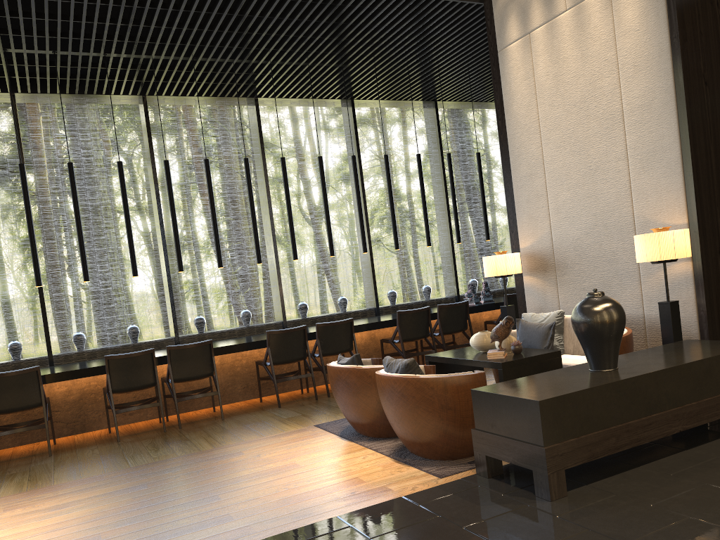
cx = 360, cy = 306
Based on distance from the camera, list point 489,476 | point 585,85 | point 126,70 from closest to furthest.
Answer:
point 489,476, point 585,85, point 126,70

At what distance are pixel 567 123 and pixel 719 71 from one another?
125 cm

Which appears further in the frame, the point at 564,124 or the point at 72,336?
the point at 72,336

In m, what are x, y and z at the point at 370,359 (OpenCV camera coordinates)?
(0.09, 0.45, 5.36)

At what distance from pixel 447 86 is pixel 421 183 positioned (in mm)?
1842

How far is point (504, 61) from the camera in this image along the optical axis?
6316 mm

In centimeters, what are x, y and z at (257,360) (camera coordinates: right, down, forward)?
(-116, 61, 706)

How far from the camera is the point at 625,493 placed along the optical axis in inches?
124

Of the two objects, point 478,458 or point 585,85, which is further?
point 585,85

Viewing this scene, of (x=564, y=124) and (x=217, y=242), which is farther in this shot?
(x=217, y=242)

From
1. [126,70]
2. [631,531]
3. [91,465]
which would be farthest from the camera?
[126,70]

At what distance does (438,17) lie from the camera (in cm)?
670

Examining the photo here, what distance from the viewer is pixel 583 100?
18.0 ft

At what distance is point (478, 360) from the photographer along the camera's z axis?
476cm

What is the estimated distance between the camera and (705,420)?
12.1ft

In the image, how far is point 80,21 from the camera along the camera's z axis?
5.90 meters

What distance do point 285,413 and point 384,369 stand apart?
7.45 ft

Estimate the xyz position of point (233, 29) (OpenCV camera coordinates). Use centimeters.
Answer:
(-130, -286, 641)

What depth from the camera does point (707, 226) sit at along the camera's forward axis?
185 inches

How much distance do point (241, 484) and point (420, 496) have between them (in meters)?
1.30

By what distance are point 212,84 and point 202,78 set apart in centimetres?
62

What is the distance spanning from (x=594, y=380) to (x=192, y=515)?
243 cm

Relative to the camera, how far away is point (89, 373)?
627 centimetres
